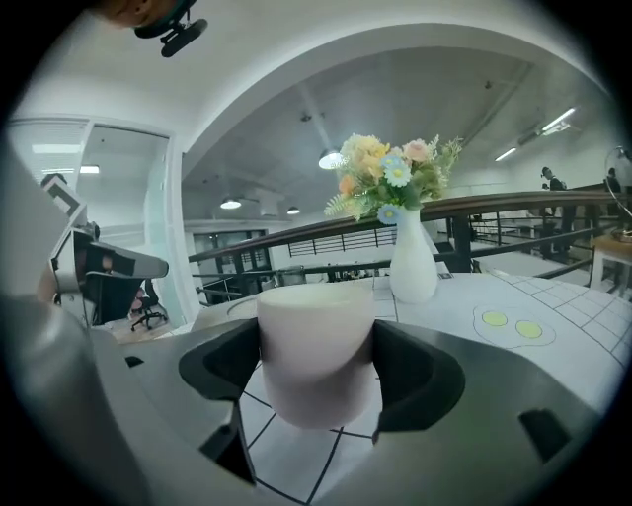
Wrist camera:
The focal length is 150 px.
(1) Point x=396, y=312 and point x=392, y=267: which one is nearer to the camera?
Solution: Point x=396, y=312
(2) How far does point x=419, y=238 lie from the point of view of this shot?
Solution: 10.1 inches
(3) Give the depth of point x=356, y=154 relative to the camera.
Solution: 9.1 inches
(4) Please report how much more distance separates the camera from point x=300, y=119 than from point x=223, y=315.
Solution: 78.7 inches
